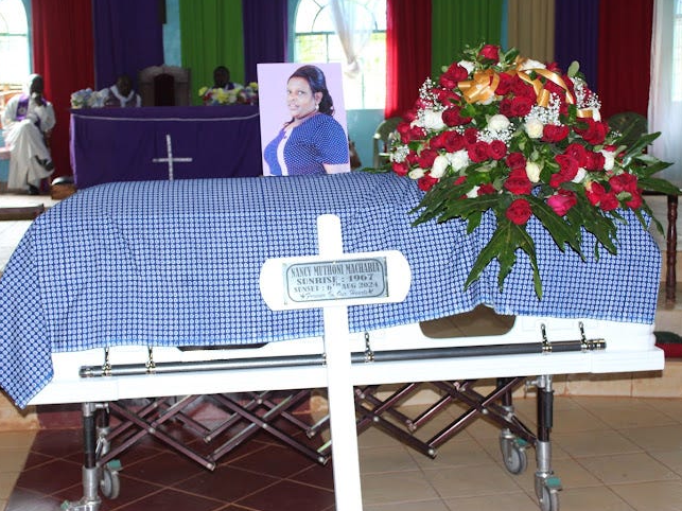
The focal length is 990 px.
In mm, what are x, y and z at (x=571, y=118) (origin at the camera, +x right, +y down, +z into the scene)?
(693, -414, 2993)

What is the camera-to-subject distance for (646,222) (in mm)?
2974

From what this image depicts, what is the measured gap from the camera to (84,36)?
487 inches

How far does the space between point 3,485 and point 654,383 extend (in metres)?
2.93

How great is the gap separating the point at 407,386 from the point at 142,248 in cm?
129

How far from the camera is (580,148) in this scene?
2.85 meters

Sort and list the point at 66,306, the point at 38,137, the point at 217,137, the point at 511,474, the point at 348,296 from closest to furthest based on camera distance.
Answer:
the point at 348,296
the point at 66,306
the point at 511,474
the point at 217,137
the point at 38,137

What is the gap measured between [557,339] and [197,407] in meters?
1.99

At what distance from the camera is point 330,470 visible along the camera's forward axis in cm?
379

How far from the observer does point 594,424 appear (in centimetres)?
430

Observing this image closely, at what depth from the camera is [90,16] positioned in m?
12.4

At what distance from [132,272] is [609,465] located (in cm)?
204

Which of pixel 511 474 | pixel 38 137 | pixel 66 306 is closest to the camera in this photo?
pixel 66 306

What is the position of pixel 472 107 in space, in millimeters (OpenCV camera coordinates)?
(393, -442, 2964)

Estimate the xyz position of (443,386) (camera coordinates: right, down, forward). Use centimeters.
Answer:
(35, 45, 340)

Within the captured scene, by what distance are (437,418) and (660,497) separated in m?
1.20

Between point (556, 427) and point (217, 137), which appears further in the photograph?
point (217, 137)

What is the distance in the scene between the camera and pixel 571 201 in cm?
281

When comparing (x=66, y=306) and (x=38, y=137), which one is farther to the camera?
(x=38, y=137)

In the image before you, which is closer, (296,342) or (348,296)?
(348,296)

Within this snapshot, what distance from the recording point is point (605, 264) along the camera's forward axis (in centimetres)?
293

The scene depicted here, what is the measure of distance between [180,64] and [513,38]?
4311mm

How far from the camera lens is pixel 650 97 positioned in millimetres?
12931
